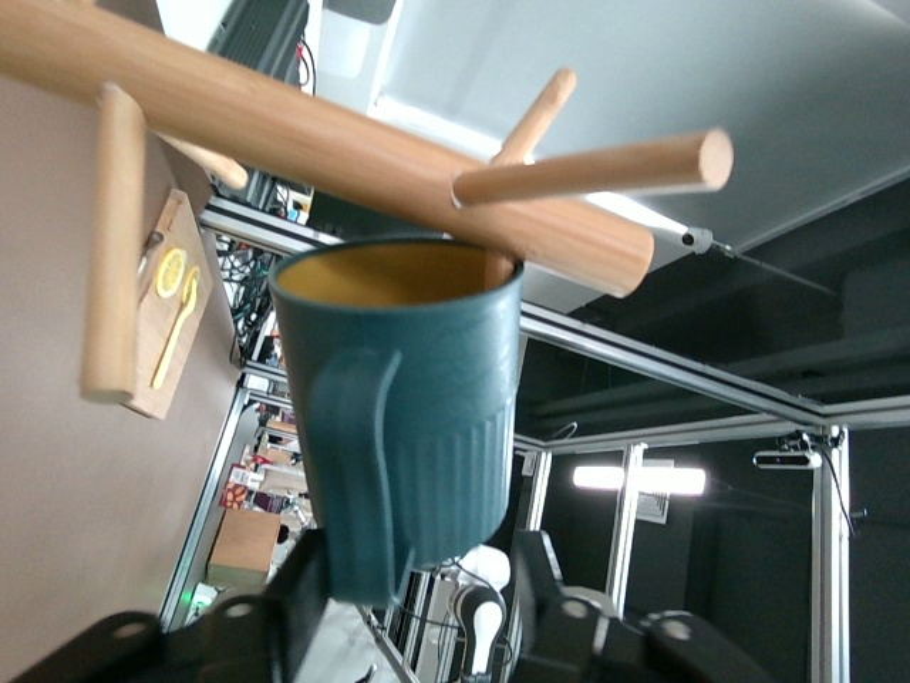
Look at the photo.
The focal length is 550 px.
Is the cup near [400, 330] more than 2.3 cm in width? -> yes
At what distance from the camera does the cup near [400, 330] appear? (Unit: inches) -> 4.7 in
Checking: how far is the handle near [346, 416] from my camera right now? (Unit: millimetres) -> 115 mm
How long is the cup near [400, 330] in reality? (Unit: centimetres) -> 9.7 cm
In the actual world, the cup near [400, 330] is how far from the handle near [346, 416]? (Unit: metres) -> 0.021 m
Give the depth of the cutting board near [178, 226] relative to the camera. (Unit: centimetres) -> 65.1 cm
